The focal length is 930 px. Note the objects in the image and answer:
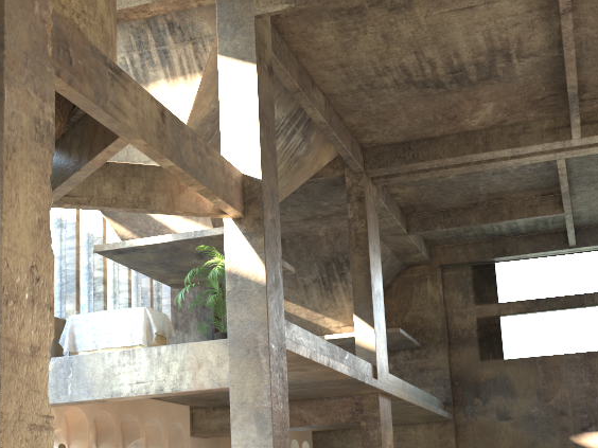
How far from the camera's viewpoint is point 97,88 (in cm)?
974

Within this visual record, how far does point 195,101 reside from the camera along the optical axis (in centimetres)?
1567

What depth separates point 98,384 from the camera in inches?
547

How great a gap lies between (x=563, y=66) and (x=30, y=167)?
13101 mm

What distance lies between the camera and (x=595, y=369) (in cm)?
2724

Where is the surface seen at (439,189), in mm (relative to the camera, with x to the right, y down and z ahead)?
(3622, -888, 24057)

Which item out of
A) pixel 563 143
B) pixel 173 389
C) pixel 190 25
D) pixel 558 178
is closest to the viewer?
pixel 173 389

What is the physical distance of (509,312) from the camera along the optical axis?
28494 mm

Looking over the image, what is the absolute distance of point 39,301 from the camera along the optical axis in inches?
258

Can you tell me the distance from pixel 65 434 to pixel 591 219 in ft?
57.2

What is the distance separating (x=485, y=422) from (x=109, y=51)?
67.6 ft

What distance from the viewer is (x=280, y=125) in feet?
60.0

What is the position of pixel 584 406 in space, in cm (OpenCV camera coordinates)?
(850, 541, 2706)

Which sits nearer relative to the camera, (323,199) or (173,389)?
(173,389)

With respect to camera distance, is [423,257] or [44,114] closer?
[44,114]

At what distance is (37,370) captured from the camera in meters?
6.40

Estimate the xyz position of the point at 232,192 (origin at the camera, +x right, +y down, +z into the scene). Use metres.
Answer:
(-0.91, -0.43, 13.08)

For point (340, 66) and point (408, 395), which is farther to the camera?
point (408, 395)

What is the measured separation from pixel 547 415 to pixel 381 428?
996 centimetres

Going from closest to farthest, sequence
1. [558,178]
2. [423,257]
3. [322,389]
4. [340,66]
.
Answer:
1. [340,66]
2. [322,389]
3. [558,178]
4. [423,257]

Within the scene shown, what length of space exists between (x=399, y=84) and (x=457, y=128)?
9.06 ft

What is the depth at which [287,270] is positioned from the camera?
726 inches

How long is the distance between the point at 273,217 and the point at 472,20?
5.09m
